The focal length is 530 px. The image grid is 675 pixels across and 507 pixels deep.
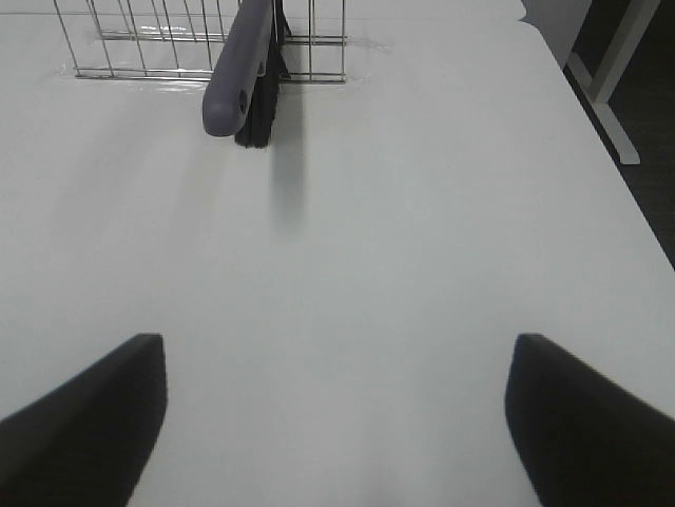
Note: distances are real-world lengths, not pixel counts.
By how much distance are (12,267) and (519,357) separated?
1.391 ft

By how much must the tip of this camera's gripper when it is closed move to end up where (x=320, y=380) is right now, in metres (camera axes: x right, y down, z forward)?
(-0.012, 0.070, 0.246)

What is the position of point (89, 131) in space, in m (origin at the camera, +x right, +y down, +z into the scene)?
(-0.247, -0.103, 0.528)

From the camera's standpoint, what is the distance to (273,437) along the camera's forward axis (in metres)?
0.34

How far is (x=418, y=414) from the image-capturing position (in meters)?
0.35

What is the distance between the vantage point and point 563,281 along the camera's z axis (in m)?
0.43

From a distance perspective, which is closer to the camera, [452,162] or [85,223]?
[85,223]

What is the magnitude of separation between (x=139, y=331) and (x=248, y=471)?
131 millimetres

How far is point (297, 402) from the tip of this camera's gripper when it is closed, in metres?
0.25

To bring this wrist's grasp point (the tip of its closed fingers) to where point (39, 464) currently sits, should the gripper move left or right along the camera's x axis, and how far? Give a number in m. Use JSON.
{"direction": "left", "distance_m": 0.040}

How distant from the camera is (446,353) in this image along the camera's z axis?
15.07 inches

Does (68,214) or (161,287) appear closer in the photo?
(161,287)

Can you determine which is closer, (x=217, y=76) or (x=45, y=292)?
(x=217, y=76)

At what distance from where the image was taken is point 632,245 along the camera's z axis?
45.6cm

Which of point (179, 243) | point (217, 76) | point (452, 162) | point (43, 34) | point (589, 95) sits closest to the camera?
point (217, 76)

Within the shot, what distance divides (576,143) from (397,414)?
35.1cm

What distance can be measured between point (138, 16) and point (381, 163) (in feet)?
1.28

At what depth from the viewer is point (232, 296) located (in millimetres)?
408

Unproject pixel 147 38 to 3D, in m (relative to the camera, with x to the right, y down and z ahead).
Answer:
(-0.229, -0.236, 0.640)

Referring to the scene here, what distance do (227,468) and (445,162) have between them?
0.34 metres

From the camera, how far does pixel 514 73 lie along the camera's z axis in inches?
24.44

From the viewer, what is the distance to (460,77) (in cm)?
61.2

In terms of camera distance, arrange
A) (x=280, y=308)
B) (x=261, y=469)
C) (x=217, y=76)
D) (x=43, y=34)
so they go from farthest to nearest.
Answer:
(x=43, y=34) > (x=280, y=308) > (x=217, y=76) > (x=261, y=469)

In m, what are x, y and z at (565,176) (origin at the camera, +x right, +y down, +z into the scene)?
(0.219, -0.056, 0.509)

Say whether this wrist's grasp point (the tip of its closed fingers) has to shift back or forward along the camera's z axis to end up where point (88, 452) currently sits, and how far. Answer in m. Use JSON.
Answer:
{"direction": "back", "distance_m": 0.036}

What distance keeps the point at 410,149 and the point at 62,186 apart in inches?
12.86

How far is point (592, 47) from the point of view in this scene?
2018mm
